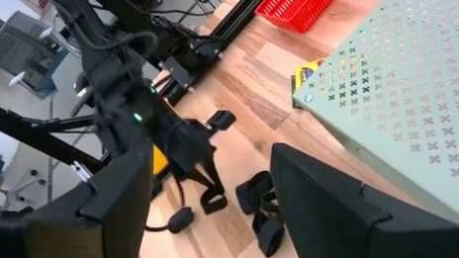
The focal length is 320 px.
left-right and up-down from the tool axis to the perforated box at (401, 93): Right: 7.4 inches / down: 1.6 inches.
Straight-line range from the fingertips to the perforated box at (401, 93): 10.3 inches.
